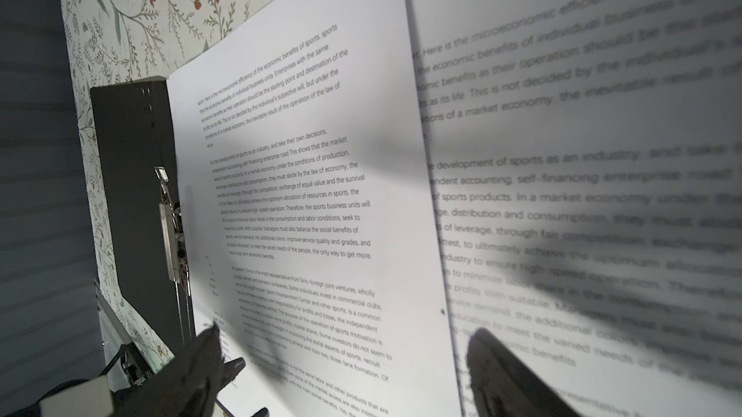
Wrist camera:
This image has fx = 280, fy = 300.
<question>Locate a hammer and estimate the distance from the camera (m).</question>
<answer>not found</answer>
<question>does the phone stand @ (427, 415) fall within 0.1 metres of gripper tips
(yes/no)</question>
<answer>not in the image</answer>
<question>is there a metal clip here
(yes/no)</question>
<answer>yes</answer>
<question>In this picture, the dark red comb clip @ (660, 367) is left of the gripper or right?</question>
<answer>no dark red comb clip visible</answer>
